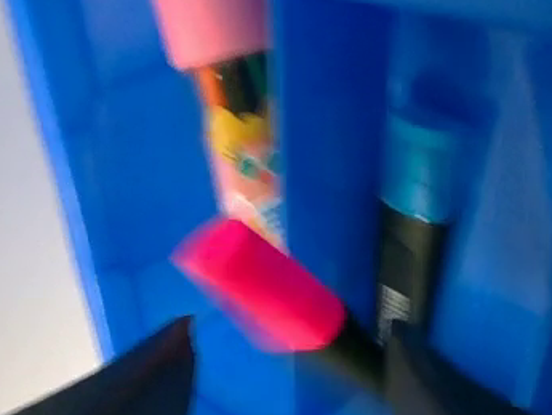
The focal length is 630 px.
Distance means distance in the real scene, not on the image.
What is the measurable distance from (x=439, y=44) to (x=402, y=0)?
9.1 cm

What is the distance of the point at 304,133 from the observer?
185 millimetres

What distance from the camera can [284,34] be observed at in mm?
167

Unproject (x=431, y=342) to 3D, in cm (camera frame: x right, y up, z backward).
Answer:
(6.1, -5.3, -24.3)

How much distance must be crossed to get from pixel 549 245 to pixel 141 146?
149 millimetres

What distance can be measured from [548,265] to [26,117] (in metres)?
0.269

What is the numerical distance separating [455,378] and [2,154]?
29.6cm

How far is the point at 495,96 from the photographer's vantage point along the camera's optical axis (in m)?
0.187

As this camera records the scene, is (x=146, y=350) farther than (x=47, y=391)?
No

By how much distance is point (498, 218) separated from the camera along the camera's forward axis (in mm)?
203

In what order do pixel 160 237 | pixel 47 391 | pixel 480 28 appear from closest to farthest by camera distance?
pixel 480 28
pixel 160 237
pixel 47 391

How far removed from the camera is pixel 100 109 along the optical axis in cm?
22.5

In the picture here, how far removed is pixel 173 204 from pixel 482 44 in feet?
0.451

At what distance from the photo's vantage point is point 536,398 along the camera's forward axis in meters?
0.157

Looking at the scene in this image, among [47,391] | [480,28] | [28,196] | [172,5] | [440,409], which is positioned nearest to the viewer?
[440,409]

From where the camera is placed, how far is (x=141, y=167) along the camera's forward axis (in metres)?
0.245

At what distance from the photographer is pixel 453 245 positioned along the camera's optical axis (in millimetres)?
219

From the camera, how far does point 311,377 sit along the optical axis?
0.233 m

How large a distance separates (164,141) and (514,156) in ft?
0.428

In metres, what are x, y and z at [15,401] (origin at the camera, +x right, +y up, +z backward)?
(-0.159, -0.118, -0.384)

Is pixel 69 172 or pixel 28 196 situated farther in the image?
pixel 28 196

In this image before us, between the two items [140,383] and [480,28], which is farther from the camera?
[480,28]

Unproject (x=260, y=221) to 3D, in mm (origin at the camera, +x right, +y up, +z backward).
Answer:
(-5, -5, -222)
